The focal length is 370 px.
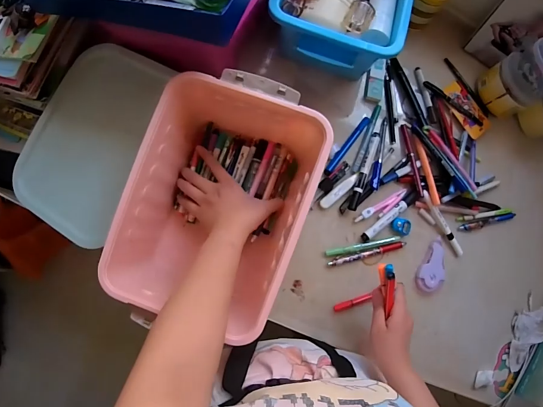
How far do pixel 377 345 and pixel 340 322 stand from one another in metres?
0.132

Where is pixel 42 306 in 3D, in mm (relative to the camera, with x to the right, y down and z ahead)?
(-940, 396, 1245)

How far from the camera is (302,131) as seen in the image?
497 mm

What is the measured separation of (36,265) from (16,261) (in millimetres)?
76

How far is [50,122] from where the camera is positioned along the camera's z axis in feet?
1.752

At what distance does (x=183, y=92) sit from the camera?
465 mm

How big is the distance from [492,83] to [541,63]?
13.7 cm

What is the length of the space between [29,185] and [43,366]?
1.173 meters

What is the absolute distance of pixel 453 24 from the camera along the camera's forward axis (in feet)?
2.137

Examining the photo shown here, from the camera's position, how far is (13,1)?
0.435 metres

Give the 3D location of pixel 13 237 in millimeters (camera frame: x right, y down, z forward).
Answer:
(-875, 87, 1020)

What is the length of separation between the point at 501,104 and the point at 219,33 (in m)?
0.538

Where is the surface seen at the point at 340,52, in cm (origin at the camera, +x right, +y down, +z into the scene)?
(10.3, -22.3, 50.0)

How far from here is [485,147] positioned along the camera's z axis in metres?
0.633

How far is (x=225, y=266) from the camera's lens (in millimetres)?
411

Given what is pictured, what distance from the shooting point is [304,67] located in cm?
61.0

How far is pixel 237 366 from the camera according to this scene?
0.430m

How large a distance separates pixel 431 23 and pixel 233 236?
600mm
